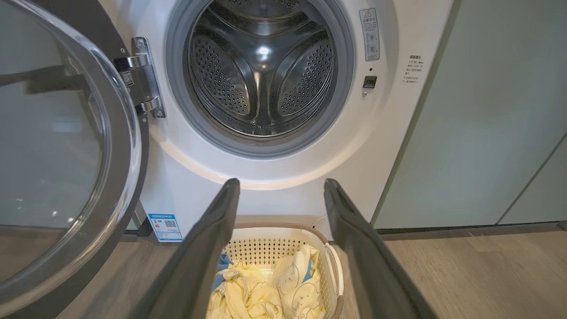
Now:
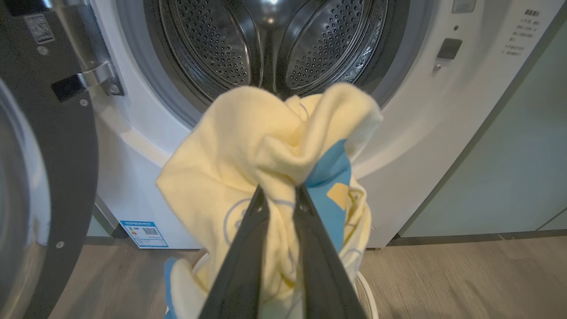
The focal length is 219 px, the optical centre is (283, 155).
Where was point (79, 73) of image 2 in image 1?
[142, 103]
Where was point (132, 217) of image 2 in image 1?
[158, 210]
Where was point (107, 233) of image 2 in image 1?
[136, 226]
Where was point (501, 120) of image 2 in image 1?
[420, 126]
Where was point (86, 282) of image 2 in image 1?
[114, 270]
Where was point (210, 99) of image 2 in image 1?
[219, 120]
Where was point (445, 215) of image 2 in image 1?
[404, 207]
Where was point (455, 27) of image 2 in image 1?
[370, 69]
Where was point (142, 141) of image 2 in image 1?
[173, 148]
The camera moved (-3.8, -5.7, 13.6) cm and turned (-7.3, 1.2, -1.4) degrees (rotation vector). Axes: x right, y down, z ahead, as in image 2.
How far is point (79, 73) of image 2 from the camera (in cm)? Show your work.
In image 1: (142, 103)
Lens distortion: too large to triangulate
Depth by eye ≈ 20.8 cm
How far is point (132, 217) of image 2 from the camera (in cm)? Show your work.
In image 1: (158, 210)
Lens distortion: small
Without the rotation = (158, 210) rotated by (7.3, -1.2, 1.4) degrees = (154, 179)
Disparity in y = 179 - 217 = -38 px
Pixels from centre = 179 - 155 = 24 px
Depth = (focal length * move down - pixels from centre * move ahead) / disparity = (219 * (-5.7) - 24 * 13.6) / (-38) = (-1248.3 - 326.4) / (-38) = -1574.7 / (-38) = 41.4 cm
